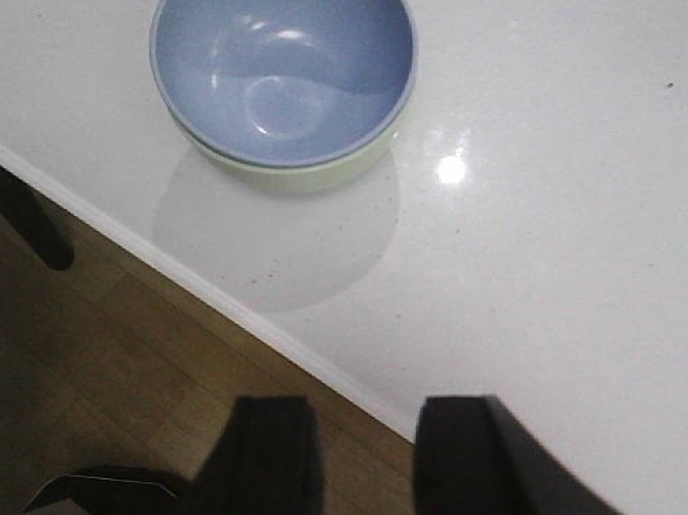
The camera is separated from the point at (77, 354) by 115.1 cm.
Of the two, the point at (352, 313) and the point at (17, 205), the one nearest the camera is the point at (352, 313).
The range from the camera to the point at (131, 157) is 40.6 cm.
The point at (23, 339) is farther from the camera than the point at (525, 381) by 83.1 cm.
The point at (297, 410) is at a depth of 9.6 cm.
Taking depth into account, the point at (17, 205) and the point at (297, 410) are 100.6 cm apart.
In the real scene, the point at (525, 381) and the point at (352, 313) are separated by 9.5 cm, point to point.
